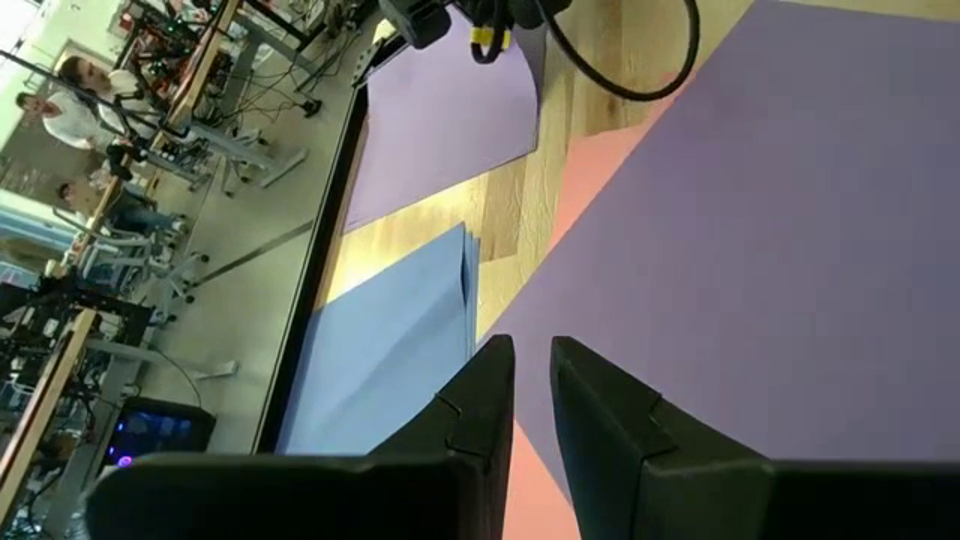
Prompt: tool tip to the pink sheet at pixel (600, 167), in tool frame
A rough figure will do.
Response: 7 cm to the right, then 1 cm up, then 26 cm forward

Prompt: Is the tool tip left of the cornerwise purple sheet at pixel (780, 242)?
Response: yep

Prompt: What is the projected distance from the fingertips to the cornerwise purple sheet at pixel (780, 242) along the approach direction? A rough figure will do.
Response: 14 cm

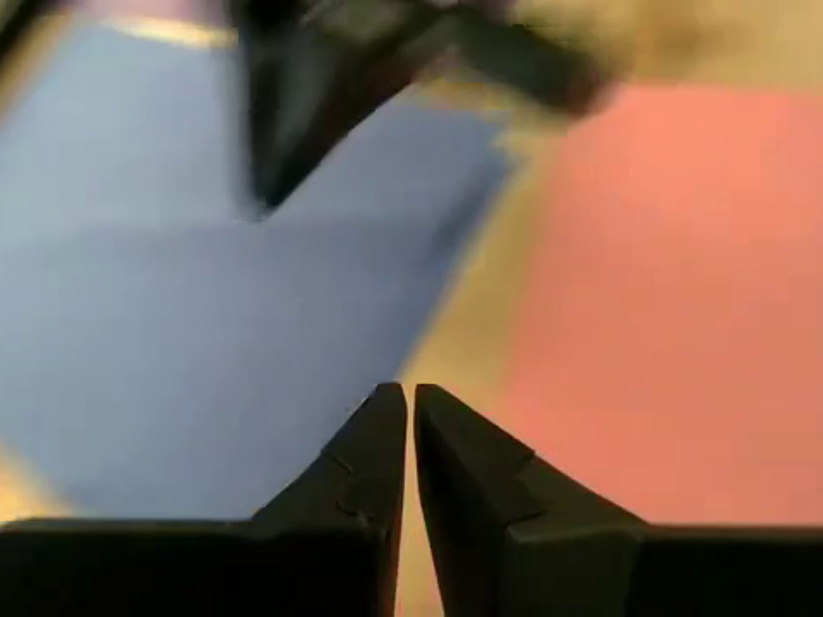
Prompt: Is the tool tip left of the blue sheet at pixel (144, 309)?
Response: nope

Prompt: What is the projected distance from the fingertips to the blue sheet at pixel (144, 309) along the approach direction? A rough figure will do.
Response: 16 cm

